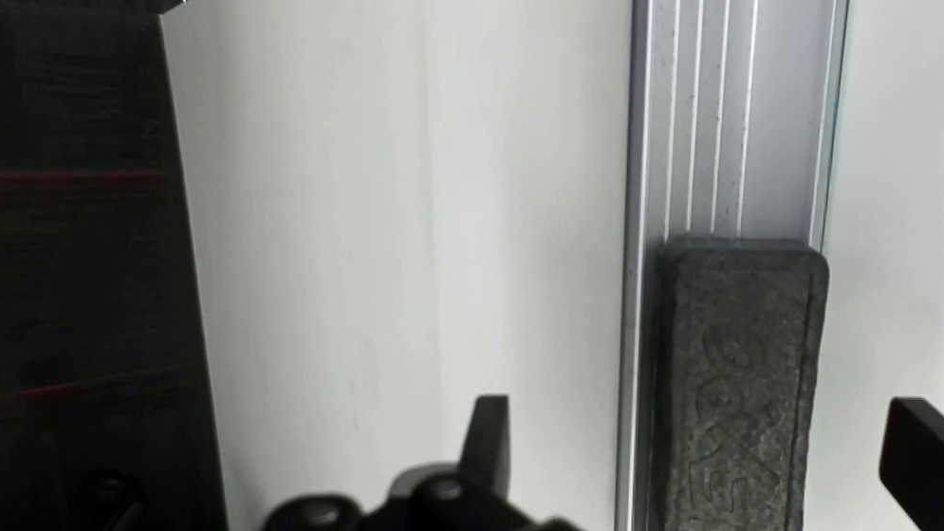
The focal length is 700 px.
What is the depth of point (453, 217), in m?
0.426
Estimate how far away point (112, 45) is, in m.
0.930
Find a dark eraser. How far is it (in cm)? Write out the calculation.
Pixel: (742, 285)
Opposite edges: (655, 407), (810, 414)
Size in pixels = sqrt((810 - 655)^2 + (414 - 407)^2) = 155 px
Actual size ≈ 5.0 cm
Distance from the camera = focal length * actual size / size in pixels = 700 * 5.0 / 155 = 22.6 cm
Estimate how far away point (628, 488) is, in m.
0.243
